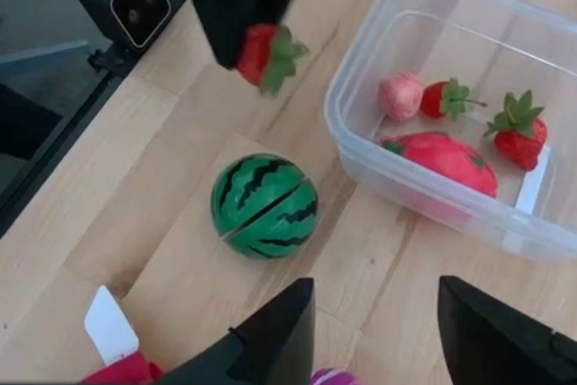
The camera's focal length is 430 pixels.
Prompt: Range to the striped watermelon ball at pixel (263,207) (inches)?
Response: 8.9 inches

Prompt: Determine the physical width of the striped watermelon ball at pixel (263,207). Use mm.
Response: 58 millimetres

